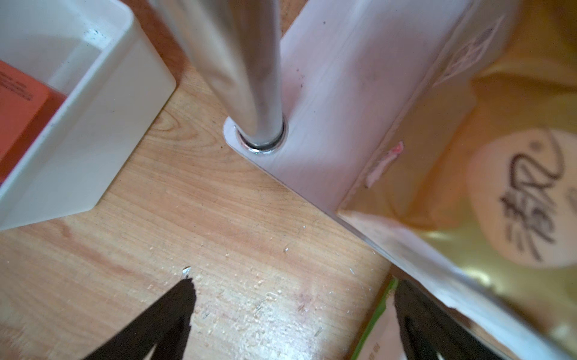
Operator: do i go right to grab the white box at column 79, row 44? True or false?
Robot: False
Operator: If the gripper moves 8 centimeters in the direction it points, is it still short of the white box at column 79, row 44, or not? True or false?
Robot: True
